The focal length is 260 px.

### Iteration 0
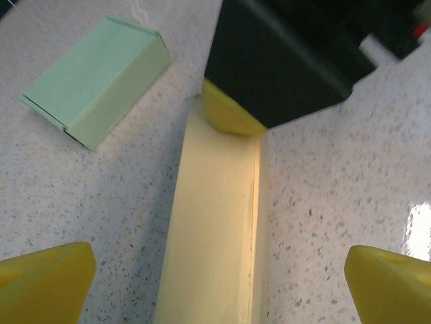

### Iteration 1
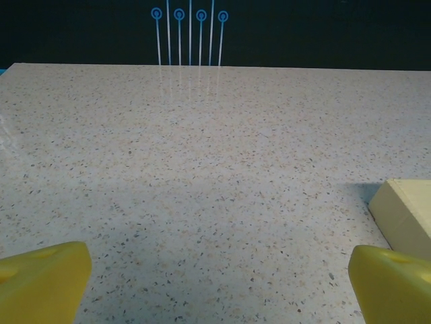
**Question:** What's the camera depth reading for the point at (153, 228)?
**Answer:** 228 mm

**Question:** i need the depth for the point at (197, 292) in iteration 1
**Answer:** 192 mm

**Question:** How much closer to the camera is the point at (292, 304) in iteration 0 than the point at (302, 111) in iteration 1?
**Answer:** 209 mm

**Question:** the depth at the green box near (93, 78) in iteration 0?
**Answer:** 287 mm

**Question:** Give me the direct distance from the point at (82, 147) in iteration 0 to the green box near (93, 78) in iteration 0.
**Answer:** 79 mm

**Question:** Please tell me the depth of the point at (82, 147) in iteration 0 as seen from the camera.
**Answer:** 300 mm

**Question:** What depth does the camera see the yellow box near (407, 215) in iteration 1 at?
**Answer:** 212 mm

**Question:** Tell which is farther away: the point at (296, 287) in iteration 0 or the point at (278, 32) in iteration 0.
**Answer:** The point at (296, 287) in iteration 0

